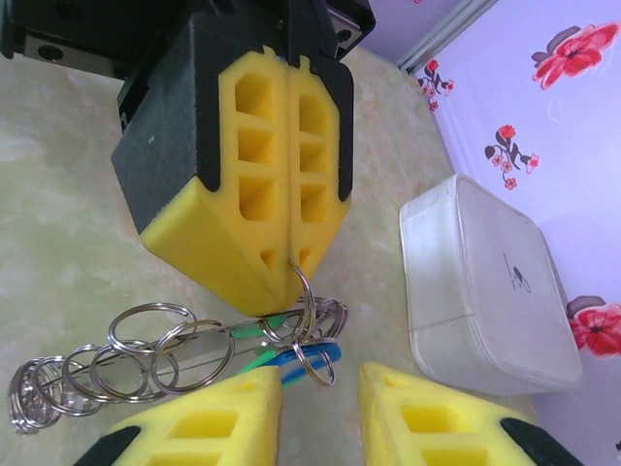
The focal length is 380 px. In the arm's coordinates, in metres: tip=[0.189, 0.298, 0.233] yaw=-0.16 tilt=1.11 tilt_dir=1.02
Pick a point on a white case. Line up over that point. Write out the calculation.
White case: at (490, 332)
Spot straight below the gripper: (115, 433)
Offset right in the picture ≈ 0.323 m
Offset up in the picture ≈ 0.096 m
Picture right, in the arm's axes = (cos(yaw), sin(yaw)) = (cos(-0.16), sin(-0.16)) = (0.987, -0.159)
Picture up, in the arm's axes = (-sin(yaw), cos(yaw)) = (0.159, 0.987)
Move = offset right × picture right + offset up × picture up = 0.323 × (0.987, -0.159) + 0.096 × (0.159, 0.987) = (0.334, 0.043) m
Goal = tip + move = (0.189, 0.298) + (0.334, 0.043) = (0.523, 0.341) m
Distance to move = √(0.334² + 0.043²) = 0.337 m
Lined up already (within 0.02 m)? 0.337 ≥ 0.02, so no
